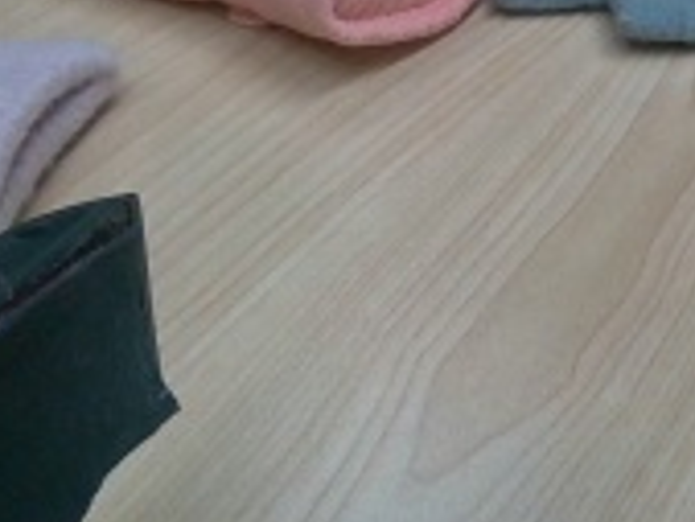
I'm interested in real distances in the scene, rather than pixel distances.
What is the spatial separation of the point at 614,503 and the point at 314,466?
51 millimetres

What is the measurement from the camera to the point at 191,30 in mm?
281

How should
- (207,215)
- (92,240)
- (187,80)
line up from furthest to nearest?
(187,80), (207,215), (92,240)

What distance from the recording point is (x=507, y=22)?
263 millimetres

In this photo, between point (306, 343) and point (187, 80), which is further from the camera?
point (187, 80)

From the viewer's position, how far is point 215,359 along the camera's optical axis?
0.585ft

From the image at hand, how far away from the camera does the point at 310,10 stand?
0.239 metres

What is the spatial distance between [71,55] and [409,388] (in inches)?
5.14

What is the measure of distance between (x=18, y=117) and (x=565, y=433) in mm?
146

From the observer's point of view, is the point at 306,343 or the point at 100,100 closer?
the point at 306,343

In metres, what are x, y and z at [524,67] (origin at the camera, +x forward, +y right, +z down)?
(0.244, 0.050, -0.054)

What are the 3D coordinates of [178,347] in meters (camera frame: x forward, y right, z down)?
(0.181, -0.032, 0.016)

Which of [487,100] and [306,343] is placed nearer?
[306,343]

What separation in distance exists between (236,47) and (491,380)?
14.9cm

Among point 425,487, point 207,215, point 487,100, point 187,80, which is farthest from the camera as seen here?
point 187,80

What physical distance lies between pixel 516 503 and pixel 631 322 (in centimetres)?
4.6

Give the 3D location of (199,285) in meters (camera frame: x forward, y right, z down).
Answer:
(0.194, -0.030, 0.005)

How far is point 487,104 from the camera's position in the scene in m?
0.232

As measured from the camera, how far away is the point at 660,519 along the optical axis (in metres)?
0.139

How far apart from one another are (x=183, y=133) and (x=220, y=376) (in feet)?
0.282

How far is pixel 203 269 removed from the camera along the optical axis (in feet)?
0.648

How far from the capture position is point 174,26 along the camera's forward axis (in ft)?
0.930

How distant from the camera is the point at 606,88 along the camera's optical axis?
23.1cm
